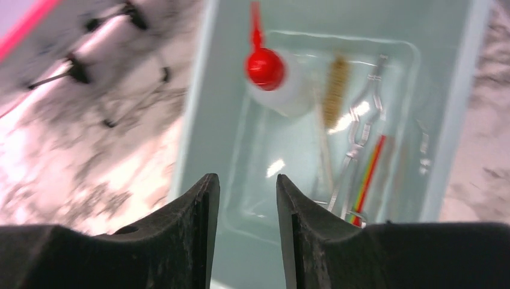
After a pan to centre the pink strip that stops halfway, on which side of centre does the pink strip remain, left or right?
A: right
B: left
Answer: B
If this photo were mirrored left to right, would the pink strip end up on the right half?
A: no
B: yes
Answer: B
